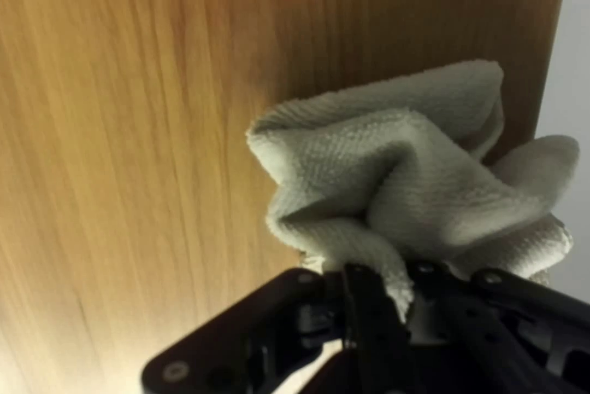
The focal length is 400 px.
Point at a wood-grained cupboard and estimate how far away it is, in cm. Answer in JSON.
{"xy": [107, 164], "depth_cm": 16.7}
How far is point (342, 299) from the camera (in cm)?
12.0
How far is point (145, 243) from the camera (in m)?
0.183
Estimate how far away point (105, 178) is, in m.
0.169
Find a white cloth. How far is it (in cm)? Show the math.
Location: (412, 175)
Edges: (270, 229), (579, 153)
Size in the image = √((579 - 270)² + (229 - 153)²) = 318 px
Physical size ≈ 11.3 cm
Depth = focal length × physical size / size in the image = 400 × 11.3 / 318 = 14.2 cm
